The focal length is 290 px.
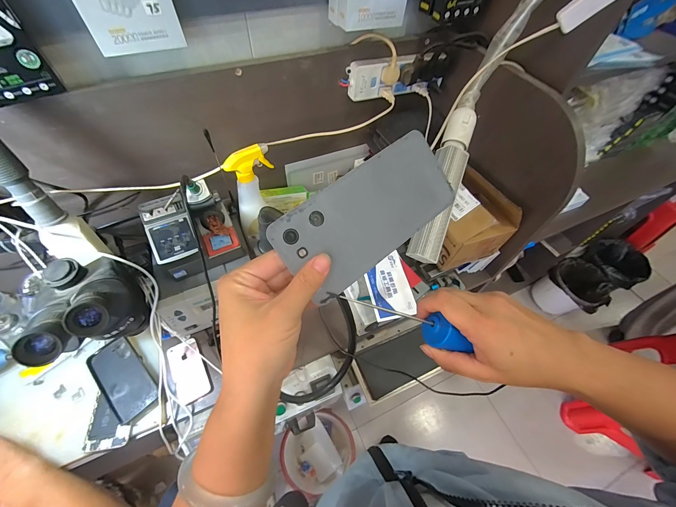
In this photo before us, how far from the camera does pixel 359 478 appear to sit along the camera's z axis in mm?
300

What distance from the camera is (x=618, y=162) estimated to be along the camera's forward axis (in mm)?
1079

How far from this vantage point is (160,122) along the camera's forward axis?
512mm

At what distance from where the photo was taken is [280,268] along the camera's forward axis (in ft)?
0.700

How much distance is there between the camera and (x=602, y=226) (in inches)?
47.68

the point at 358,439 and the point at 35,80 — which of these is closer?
the point at 35,80

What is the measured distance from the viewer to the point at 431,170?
0.825 ft

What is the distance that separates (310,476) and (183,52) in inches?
52.39

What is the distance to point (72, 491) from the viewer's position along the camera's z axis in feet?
1.489

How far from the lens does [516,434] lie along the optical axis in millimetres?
1210

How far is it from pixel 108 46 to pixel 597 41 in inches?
27.40

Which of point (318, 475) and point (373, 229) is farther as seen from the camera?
point (318, 475)

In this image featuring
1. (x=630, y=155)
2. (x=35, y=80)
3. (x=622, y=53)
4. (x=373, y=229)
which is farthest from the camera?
(x=630, y=155)

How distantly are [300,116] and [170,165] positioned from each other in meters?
0.284

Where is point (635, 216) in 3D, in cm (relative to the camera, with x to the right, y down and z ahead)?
(139.5, -17.2, 133.8)

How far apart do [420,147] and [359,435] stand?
4.159ft

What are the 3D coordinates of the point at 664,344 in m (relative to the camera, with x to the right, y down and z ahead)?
(1.199, 0.336, 1.050)

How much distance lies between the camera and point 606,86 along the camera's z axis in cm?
73.1

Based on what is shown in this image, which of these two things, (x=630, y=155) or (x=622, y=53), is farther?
(x=630, y=155)

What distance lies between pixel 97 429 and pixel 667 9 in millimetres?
1315

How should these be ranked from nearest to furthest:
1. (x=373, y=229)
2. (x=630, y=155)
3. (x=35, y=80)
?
(x=373, y=229) < (x=35, y=80) < (x=630, y=155)

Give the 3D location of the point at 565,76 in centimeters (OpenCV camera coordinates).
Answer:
(37.8, -29.5, 47.5)

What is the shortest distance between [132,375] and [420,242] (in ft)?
1.963
